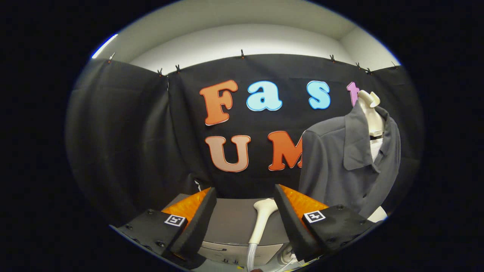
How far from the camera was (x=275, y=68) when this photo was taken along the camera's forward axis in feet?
2.60

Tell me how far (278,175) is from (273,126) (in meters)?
0.42

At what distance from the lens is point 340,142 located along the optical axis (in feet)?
0.73

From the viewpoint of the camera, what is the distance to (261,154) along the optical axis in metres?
0.90

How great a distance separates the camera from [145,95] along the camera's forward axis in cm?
66.1

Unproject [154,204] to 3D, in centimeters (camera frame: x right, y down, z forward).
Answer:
(-69.0, 55.1, 62.4)

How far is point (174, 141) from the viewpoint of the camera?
3.054 feet

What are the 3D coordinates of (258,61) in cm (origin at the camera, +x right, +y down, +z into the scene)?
(11.3, -74.3, 80.5)

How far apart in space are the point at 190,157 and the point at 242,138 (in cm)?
48.6

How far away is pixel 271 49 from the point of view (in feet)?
2.58

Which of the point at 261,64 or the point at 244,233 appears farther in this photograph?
the point at 261,64

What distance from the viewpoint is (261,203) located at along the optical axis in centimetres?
45.0

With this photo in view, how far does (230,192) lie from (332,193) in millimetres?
958

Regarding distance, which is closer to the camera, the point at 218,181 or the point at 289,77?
the point at 289,77

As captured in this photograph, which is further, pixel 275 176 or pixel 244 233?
pixel 275 176

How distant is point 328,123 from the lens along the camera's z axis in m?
0.24

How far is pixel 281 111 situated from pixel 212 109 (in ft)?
1.66
